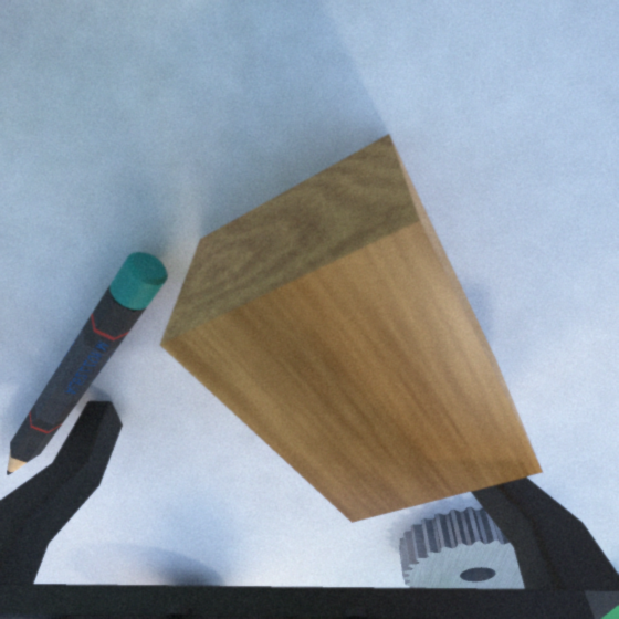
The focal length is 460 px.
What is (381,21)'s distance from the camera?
2.98 inches

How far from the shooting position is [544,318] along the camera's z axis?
11.5cm

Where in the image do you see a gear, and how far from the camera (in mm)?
[459, 551], 169 mm

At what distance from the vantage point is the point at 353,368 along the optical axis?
7.9cm

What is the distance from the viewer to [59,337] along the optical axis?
12.1 cm

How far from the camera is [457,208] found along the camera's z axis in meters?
0.10

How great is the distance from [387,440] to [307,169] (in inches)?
2.19

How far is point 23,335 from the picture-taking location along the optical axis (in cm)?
12.1

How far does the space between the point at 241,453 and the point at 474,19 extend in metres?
0.13

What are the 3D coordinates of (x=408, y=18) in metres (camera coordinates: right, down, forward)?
(0.016, -0.047, 0.075)

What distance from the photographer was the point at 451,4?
0.243ft

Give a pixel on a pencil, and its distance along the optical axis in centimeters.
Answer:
[88,354], 11.3 centimeters

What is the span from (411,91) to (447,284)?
3.8 centimetres

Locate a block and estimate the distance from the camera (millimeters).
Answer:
(350,343), 75 millimeters

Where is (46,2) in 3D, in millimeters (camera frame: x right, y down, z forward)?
(-42, -49, 75)

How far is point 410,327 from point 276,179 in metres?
0.04

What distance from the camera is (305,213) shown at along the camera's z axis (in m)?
0.08
